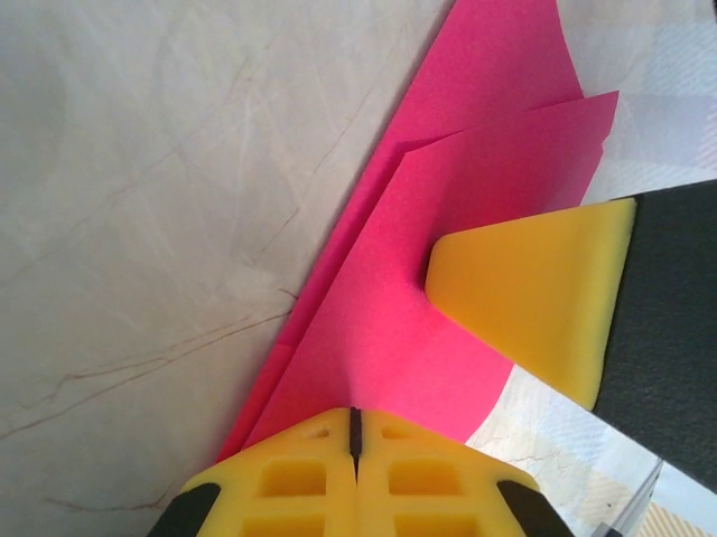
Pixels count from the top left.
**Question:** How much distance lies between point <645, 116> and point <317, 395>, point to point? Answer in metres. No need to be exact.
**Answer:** 0.17 metres

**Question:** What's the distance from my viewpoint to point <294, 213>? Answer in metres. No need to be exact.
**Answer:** 0.07 metres

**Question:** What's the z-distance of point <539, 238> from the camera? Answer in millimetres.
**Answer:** 76 millimetres

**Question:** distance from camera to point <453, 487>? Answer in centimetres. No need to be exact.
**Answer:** 7 centimetres

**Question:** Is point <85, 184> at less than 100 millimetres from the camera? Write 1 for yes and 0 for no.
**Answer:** 1

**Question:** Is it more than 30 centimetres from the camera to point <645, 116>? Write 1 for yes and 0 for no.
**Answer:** 0

